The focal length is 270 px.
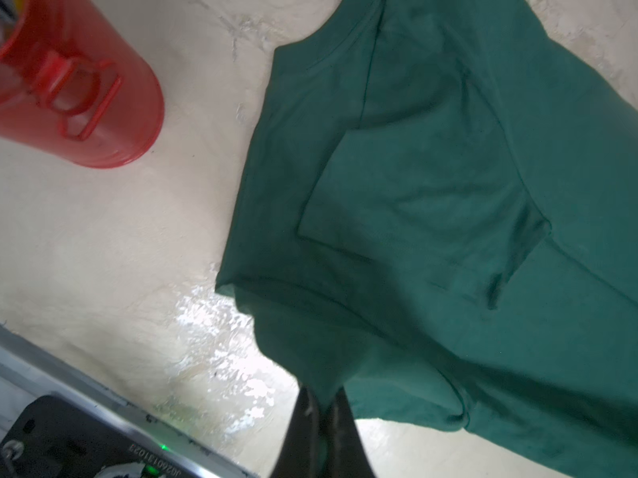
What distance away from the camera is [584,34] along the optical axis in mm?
255

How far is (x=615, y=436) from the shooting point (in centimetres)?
25.9

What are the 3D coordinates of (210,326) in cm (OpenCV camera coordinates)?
(-8.7, 6.6, 21.9)

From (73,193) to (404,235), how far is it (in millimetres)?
264

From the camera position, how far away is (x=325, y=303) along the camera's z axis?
0.222m

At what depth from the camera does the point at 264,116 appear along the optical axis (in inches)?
8.54

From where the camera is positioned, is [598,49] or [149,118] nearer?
[149,118]

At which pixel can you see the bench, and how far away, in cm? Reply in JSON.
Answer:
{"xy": [76, 248], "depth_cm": 20.5}

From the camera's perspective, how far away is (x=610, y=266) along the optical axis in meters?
0.261

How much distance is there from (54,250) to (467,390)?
0.351m

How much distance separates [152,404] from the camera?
0.708 feet

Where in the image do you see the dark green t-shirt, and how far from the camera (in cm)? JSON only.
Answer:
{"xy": [449, 207], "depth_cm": 23.6}

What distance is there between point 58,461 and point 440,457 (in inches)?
12.20

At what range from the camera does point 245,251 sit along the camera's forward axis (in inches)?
8.61

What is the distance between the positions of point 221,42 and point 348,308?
22.9 cm

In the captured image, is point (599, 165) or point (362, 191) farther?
point (599, 165)

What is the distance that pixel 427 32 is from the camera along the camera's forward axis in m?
0.226

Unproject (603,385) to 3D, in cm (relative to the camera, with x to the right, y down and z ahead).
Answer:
(28.3, 13.6, 26.6)
